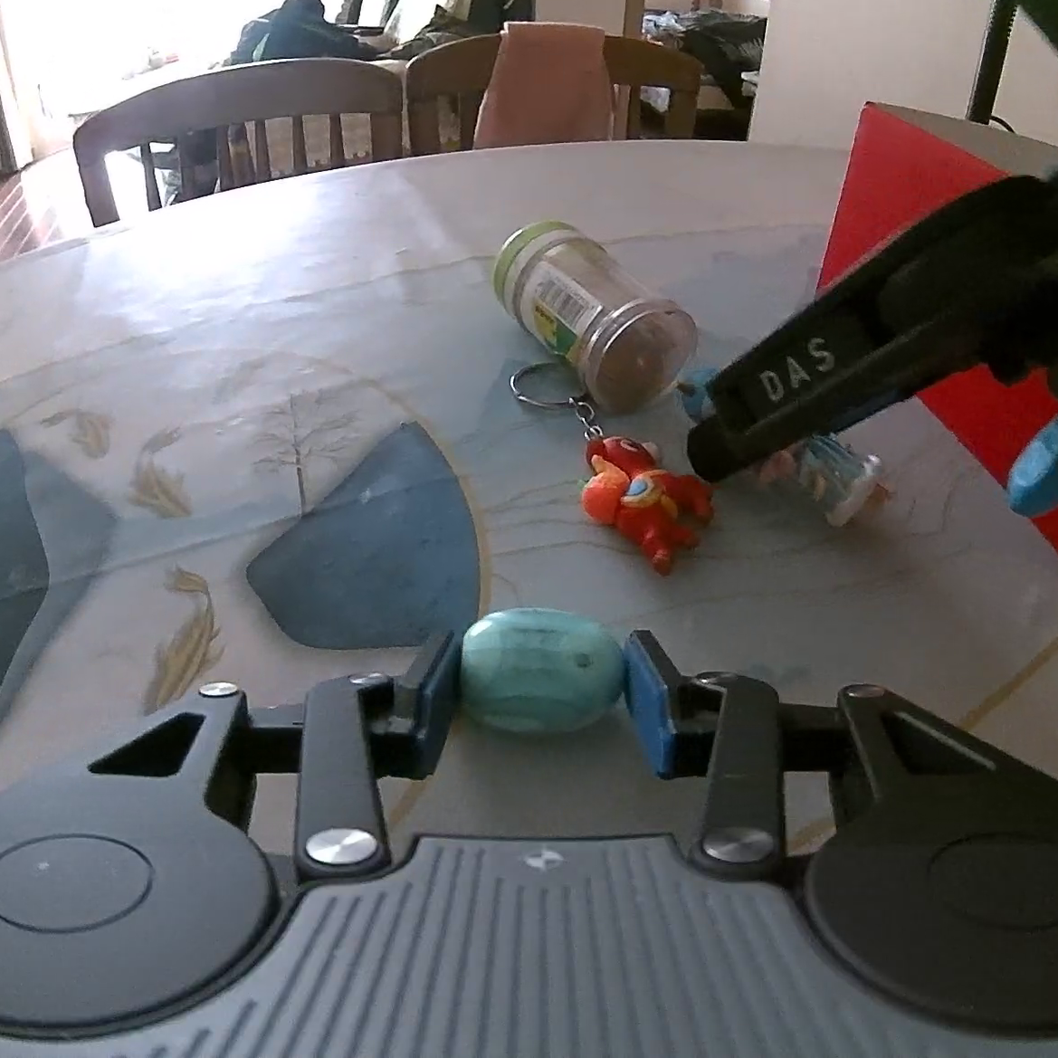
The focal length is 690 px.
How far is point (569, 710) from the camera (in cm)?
13.0
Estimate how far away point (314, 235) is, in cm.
34.7
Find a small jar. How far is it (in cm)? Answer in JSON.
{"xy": [626, 340], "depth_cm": 21.6}
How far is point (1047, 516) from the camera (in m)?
0.21
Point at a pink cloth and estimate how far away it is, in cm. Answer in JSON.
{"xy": [550, 91], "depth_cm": 82.1}
